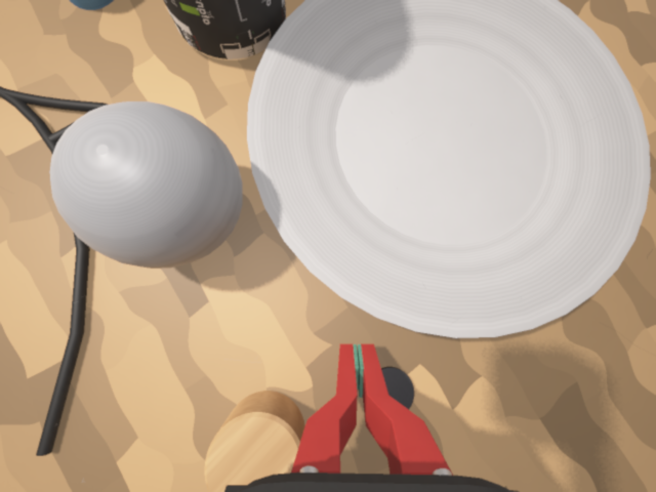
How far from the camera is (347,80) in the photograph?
16.4cm

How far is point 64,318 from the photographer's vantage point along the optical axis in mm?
139

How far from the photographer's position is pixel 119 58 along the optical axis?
0.537ft

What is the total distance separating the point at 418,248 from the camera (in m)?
0.15

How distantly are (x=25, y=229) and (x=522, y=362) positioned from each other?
0.27 m

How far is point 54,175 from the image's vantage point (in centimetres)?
9.0

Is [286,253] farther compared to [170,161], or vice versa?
[286,253]

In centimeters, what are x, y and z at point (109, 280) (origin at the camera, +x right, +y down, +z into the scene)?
(-11.2, 1.8, 14.3)

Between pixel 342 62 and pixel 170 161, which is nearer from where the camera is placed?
pixel 170 161

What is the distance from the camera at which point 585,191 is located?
15.4 centimetres

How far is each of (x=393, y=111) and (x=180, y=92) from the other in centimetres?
12.5

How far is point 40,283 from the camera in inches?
5.54

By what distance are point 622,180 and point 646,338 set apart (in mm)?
88

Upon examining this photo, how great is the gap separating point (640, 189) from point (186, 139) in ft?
0.73

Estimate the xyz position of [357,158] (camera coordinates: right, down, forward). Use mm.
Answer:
(17, -50, 157)

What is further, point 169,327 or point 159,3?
point 159,3

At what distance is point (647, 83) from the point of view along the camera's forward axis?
0.18 meters
